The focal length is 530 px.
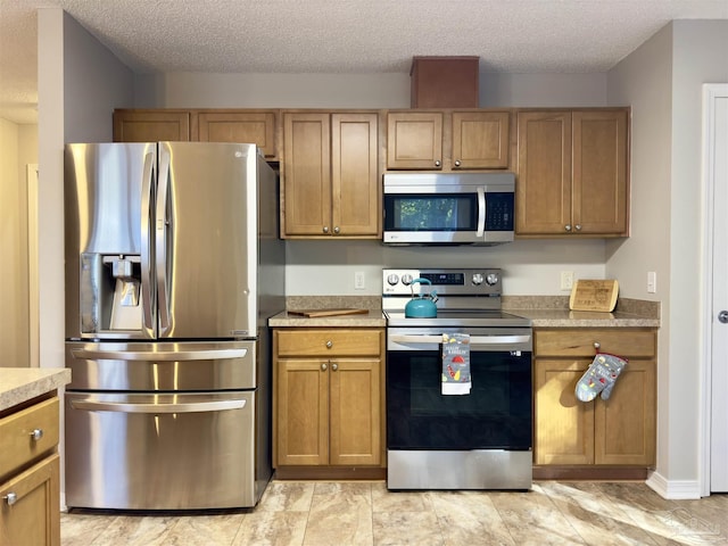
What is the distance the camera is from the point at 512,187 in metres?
3.02

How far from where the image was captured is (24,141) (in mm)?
4398

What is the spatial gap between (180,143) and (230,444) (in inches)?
55.3

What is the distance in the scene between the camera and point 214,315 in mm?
2455

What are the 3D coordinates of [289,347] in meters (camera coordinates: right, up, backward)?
(-0.39, -0.39, -2.79)

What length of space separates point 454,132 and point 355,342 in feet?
4.37

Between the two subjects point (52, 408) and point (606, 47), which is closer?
point (52, 408)

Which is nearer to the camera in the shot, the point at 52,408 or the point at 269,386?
the point at 52,408

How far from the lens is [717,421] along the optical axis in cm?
263

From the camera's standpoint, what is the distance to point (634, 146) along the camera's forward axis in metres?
3.00

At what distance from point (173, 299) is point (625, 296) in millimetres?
2501

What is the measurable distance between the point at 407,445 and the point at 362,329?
0.64 m

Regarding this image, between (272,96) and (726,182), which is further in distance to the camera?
(272,96)

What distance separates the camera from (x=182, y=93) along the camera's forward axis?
134 inches

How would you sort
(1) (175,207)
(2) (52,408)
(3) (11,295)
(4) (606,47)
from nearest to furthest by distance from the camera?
(2) (52,408) < (1) (175,207) < (4) (606,47) < (3) (11,295)

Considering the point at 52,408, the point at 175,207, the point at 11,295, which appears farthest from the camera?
the point at 11,295

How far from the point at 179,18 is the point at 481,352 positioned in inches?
89.0

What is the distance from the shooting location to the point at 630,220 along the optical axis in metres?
3.05

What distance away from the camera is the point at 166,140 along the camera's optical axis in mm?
3094

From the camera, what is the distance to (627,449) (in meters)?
2.78

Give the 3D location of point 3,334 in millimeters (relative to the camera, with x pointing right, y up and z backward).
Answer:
(-2885, -497, -4242)

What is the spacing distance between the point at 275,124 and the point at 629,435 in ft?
8.45

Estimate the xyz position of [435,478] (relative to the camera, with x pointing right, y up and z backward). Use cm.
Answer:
(37, -106, -273)
